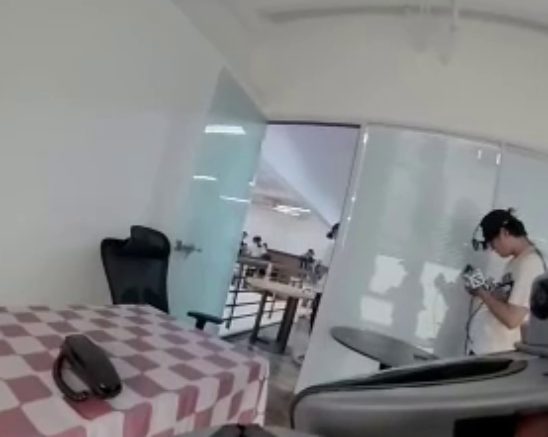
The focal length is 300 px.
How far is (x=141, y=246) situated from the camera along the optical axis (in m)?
1.574

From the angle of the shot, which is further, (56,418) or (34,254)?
(34,254)

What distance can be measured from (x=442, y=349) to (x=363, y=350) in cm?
99.4

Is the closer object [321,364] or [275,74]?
[321,364]

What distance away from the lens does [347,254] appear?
2.424 m

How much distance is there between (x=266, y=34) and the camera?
10.155ft

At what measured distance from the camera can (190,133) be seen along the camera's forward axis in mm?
2045

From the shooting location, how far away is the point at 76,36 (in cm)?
120.5

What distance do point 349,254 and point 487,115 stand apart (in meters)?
1.634

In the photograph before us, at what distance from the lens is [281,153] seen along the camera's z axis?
308.8 cm

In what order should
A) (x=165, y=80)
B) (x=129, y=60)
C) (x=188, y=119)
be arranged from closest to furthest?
1. (x=129, y=60)
2. (x=165, y=80)
3. (x=188, y=119)

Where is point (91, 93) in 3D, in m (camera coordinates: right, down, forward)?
(-0.893, -0.669, 1.345)

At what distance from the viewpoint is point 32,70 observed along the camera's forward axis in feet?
3.454

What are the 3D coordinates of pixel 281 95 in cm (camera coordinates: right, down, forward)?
(8.8, -119.4, 290.2)

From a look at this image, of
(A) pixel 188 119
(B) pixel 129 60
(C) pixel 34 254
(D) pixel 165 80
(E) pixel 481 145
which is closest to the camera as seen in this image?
(C) pixel 34 254

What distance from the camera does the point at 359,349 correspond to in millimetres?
1529

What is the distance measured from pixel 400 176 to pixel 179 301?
2.010m

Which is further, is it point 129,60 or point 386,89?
point 386,89

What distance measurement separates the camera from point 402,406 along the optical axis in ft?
0.230

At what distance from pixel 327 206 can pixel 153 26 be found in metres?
2.050

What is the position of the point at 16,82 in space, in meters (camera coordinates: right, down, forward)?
(-1.064, -0.645, 1.000)

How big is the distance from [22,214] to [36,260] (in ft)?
0.760

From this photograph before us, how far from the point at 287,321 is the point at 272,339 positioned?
0.448m
